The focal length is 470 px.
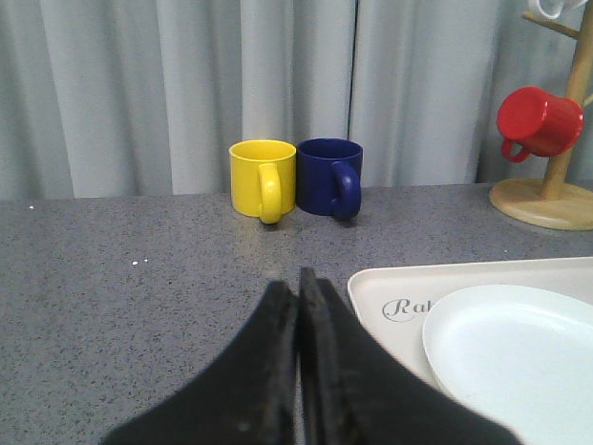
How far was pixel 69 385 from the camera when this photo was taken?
0.36 meters

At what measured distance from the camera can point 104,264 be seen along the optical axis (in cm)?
51.4

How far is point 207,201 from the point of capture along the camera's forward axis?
65.9 centimetres

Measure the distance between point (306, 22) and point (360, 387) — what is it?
60.8 cm

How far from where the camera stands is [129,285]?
478 mm

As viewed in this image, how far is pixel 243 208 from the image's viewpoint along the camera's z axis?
61.9cm

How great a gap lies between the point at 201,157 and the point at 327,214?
199 mm

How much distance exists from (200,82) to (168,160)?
0.13 meters

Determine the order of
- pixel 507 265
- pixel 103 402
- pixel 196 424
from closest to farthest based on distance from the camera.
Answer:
pixel 196 424
pixel 103 402
pixel 507 265

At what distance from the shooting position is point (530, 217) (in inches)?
23.67

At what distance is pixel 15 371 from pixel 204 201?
0.33 metres

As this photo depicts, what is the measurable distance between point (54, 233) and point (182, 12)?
1.027 ft

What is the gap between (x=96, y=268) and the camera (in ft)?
1.66

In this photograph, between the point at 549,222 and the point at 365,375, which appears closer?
the point at 365,375

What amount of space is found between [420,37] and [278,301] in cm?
60.9

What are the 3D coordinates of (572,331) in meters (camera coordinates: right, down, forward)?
(0.239, 0.094, 0.412)

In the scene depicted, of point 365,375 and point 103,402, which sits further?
point 103,402

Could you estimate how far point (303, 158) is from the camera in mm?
602

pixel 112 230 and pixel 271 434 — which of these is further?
pixel 112 230

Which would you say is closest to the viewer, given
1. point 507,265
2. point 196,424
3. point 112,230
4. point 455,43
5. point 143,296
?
point 196,424

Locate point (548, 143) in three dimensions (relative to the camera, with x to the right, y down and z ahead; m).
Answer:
(0.295, -0.092, 0.548)

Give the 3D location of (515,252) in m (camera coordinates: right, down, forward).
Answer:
(0.249, 0.034, 0.538)

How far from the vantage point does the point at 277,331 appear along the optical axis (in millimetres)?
91
